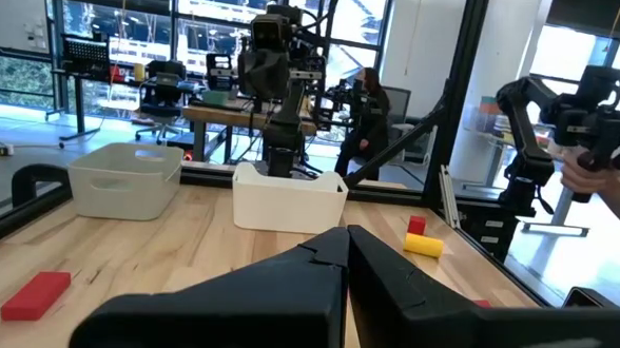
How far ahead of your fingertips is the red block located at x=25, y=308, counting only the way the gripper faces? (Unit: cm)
16.6cm ahead.

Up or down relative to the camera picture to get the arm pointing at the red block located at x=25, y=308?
It has to go down to point at the red block located at x=25, y=308.

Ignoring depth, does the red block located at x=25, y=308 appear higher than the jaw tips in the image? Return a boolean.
False.

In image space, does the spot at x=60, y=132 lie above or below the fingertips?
In the photo, the spot at x=60, y=132 is above the fingertips.

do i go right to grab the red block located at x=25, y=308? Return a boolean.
False

